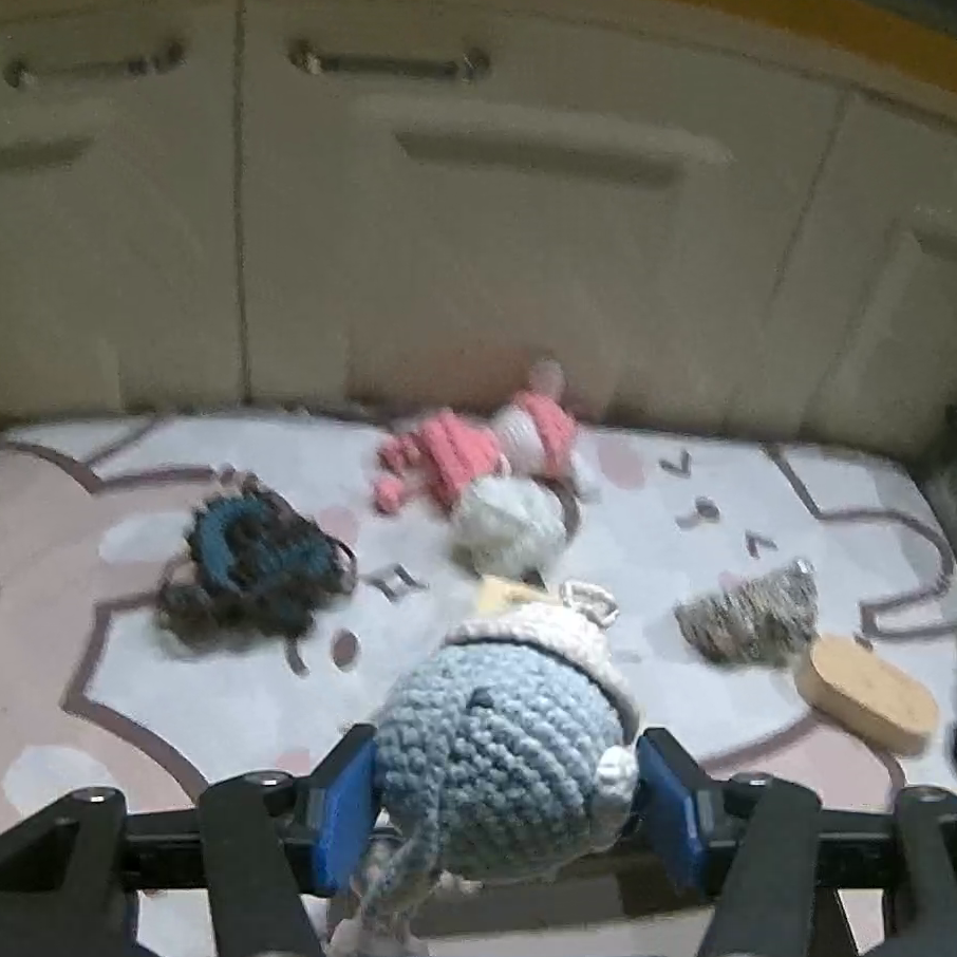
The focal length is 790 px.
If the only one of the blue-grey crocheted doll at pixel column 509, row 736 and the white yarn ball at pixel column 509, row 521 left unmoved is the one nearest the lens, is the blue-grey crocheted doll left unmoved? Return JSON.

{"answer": "yes"}

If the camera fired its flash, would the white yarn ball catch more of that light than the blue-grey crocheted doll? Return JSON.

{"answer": "no"}

